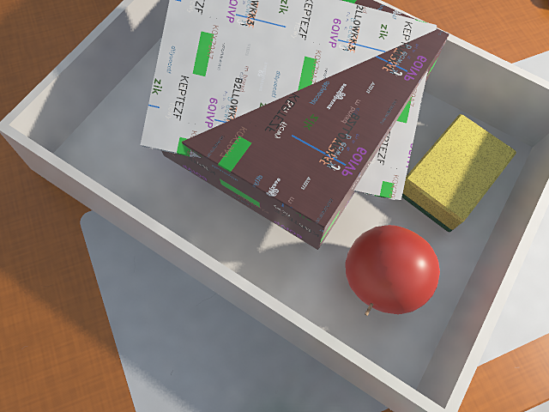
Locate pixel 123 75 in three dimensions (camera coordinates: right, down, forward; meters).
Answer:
(-0.155, -0.133, 0.481)

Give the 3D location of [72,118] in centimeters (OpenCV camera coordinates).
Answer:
(-19.2, -8.3, 44.4)

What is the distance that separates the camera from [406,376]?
395 millimetres

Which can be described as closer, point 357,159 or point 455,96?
point 357,159

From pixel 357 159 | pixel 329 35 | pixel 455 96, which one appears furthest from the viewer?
pixel 455 96

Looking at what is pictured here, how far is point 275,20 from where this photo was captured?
14.79 inches

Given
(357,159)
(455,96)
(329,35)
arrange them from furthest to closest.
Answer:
(455,96)
(329,35)
(357,159)

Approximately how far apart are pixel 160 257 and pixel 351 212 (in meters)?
0.178

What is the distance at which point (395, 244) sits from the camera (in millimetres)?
363

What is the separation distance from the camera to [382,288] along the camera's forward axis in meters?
0.360

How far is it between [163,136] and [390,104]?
0.177 meters

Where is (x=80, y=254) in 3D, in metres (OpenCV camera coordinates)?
(-0.172, 0.043, 0.413)

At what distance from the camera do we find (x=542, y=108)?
0.448 m

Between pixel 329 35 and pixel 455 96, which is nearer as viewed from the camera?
pixel 329 35

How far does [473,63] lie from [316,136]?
7.35 inches

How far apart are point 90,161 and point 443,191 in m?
0.325

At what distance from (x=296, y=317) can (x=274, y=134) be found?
137 mm

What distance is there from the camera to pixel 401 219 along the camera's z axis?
0.449m

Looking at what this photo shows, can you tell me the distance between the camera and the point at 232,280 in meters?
0.340

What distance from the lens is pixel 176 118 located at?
36.4 cm

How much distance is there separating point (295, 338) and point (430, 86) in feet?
0.961

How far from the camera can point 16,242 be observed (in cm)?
41.2
